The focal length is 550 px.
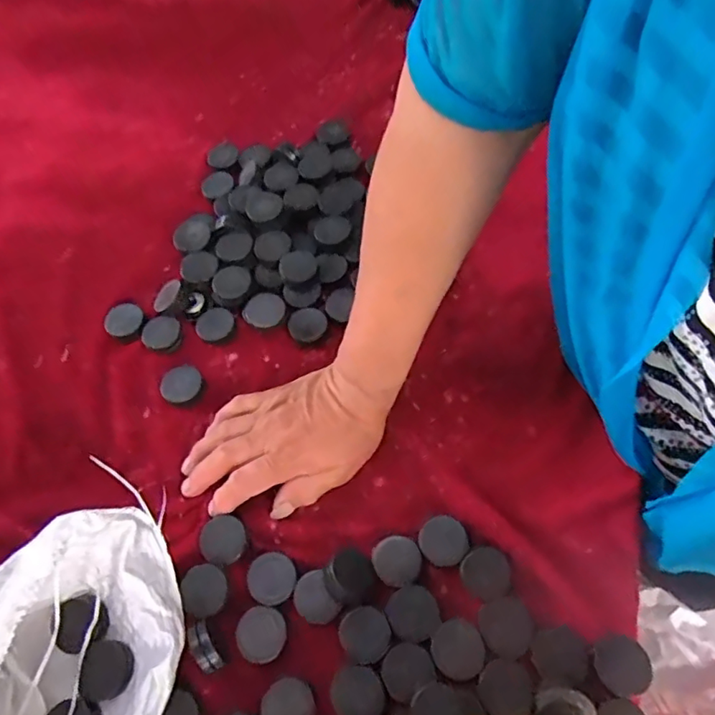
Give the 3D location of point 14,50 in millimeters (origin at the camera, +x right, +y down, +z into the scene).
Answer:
(-468, -419, 750)

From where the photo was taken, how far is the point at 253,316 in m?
0.467

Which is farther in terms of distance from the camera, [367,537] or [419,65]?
[367,537]

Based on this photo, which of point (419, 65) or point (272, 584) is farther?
point (272, 584)

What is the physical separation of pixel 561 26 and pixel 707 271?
0.393ft

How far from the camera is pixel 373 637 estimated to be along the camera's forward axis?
36.0 centimetres

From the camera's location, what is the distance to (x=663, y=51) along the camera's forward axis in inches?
7.61

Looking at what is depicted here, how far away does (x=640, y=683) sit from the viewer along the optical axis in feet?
1.091

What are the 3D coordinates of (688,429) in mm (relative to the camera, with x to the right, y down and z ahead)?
(192, 42, 319)

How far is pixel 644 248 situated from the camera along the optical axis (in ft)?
0.796

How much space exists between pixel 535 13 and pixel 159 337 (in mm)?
359

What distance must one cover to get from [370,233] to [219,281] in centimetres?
17.7

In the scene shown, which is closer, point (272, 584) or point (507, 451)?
point (272, 584)

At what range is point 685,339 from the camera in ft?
0.801

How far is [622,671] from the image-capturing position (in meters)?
0.337

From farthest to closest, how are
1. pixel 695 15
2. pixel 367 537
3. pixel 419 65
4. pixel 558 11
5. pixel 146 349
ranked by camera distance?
pixel 146 349 → pixel 367 537 → pixel 419 65 → pixel 558 11 → pixel 695 15

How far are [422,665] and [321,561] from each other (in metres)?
0.092

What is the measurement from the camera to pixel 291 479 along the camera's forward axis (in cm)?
39.4

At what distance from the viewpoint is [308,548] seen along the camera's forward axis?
0.389m

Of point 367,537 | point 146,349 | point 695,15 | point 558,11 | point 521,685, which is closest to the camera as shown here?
point 695,15

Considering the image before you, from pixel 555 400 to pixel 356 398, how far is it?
0.537ft

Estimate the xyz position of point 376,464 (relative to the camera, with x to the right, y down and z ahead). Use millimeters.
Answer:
(14, 82, 417)

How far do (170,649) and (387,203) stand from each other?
1.002ft
